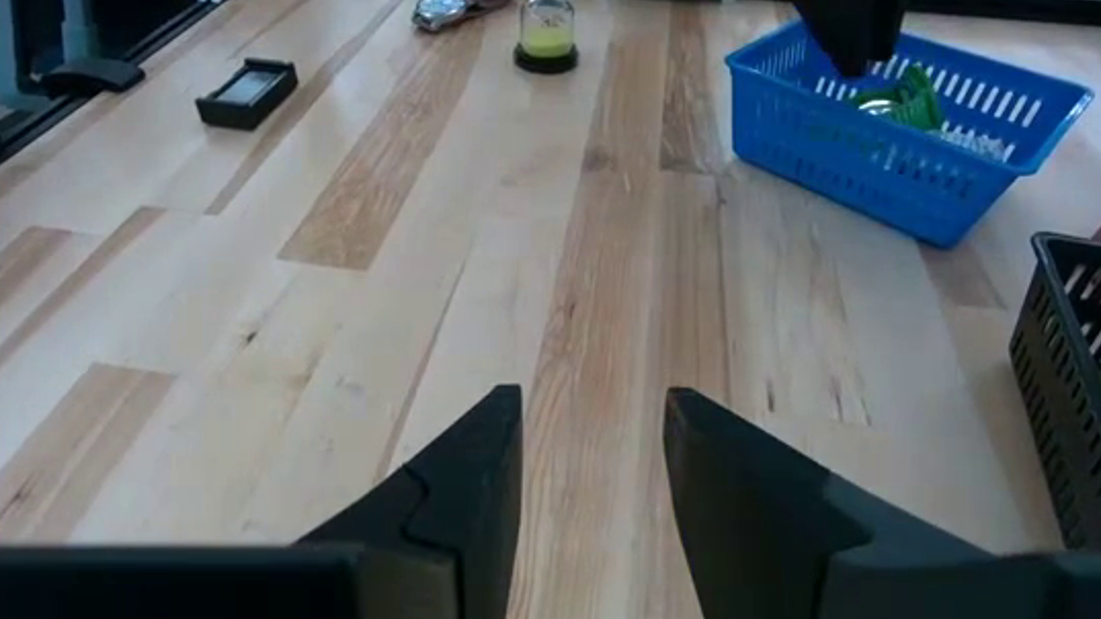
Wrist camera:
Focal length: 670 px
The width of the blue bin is 14.1 cm.
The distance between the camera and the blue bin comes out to 31.8 cm.
